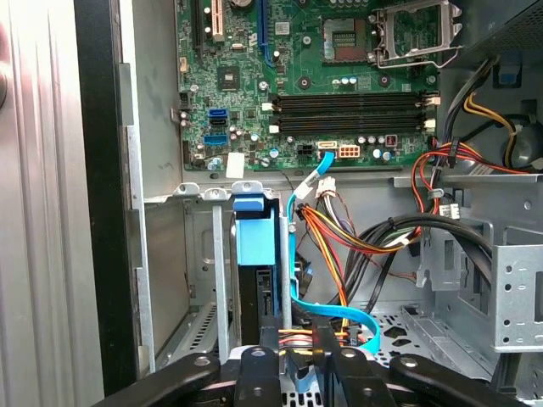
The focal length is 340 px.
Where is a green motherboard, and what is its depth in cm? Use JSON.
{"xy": [283, 86], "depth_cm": 31.9}
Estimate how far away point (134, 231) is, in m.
0.181
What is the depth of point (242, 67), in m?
0.321
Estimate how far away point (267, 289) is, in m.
0.197
